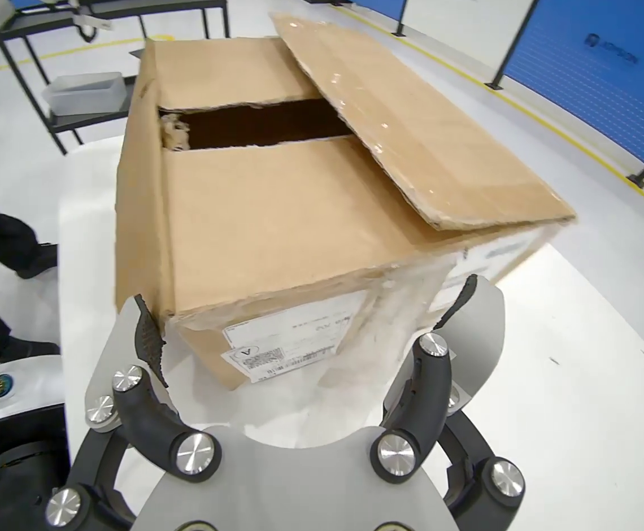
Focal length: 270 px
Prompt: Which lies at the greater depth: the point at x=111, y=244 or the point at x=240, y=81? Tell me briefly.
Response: Probably the point at x=111, y=244.

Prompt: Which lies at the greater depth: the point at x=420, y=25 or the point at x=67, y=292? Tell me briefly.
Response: Probably the point at x=420, y=25.

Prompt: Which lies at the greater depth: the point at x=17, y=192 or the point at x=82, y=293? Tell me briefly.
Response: Probably the point at x=17, y=192.

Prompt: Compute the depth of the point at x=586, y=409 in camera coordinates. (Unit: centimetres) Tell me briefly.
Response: The depth is 26.4 cm.

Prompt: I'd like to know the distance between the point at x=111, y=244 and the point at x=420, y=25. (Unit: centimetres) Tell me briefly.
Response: About 383.1 cm, straight-line.

